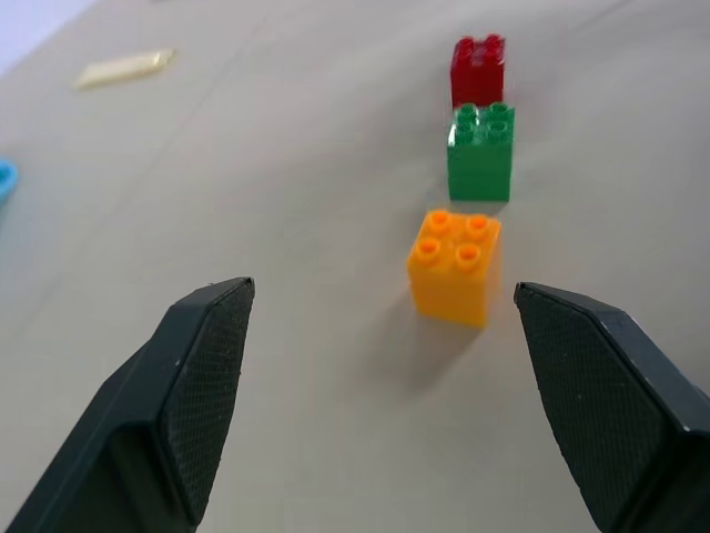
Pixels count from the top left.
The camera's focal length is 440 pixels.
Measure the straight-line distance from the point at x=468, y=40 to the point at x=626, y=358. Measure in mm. Approximately 271 millimeters.
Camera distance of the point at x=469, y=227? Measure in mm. Approximately 178 millimeters.
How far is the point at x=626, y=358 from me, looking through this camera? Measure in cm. Approximately 6.6 centimeters.
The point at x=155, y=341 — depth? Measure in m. Approximately 0.068 meters.
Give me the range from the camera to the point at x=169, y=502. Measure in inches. Approximately 2.5 inches.
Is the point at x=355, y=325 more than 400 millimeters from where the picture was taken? No.
